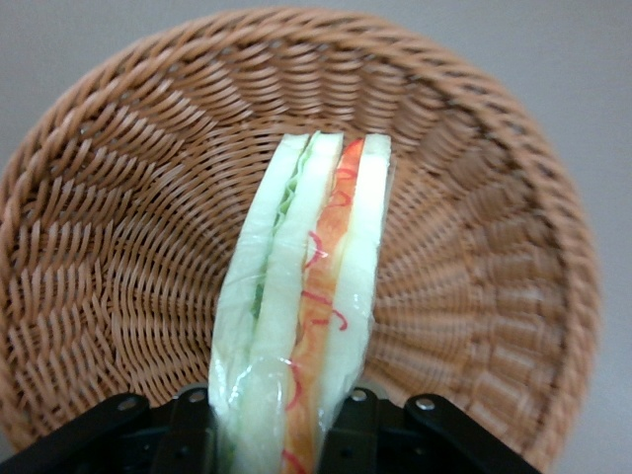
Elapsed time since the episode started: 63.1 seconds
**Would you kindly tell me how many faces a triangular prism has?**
Five faces

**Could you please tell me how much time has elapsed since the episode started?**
63.1 seconds

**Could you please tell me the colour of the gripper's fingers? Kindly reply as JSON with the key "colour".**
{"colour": "black"}

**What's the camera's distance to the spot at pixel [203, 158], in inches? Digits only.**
8.2

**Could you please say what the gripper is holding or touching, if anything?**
It is holding a wrapped sandwich.

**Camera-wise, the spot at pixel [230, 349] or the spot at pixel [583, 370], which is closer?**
spot at pixel [230, 349]

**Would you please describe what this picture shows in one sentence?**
A black gripper is at a sandwich in clear plastic wrap, above a round brown woven basket on a grey surface.

